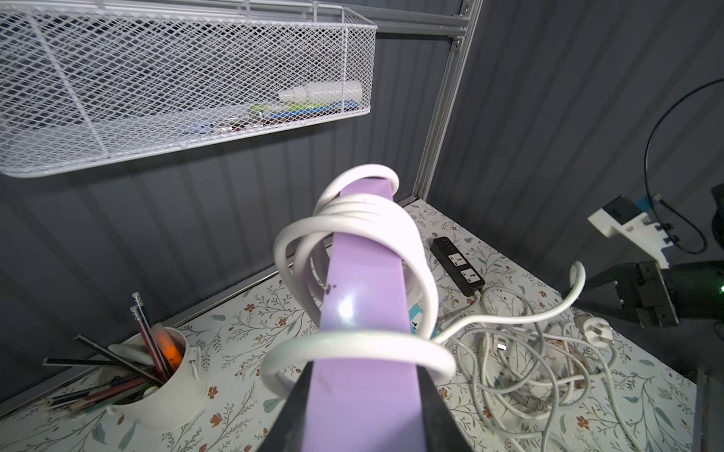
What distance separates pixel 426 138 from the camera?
2.557 ft

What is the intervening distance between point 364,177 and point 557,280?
72.7cm

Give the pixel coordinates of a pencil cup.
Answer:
[164,376]

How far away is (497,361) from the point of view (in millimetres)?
491

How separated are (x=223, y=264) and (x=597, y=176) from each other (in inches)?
31.37

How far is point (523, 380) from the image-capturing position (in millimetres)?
460

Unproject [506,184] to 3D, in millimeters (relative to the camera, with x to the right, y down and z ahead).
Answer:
(384, -102, 673)

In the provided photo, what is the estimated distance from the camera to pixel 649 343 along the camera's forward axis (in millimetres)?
549

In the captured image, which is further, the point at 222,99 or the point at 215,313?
the point at 215,313

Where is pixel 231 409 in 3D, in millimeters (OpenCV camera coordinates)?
(-202, 268, 393)

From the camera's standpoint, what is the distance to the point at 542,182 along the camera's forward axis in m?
0.61

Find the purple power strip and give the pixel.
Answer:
(364,297)

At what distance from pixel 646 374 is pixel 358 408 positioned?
2.444 ft

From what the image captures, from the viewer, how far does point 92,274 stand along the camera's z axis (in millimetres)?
381

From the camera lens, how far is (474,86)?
0.65m

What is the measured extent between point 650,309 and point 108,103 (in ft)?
1.96

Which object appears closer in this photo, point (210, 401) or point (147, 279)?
point (210, 401)

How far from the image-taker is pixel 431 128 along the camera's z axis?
0.76m

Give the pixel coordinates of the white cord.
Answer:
(353, 219)

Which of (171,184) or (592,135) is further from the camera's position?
(592,135)
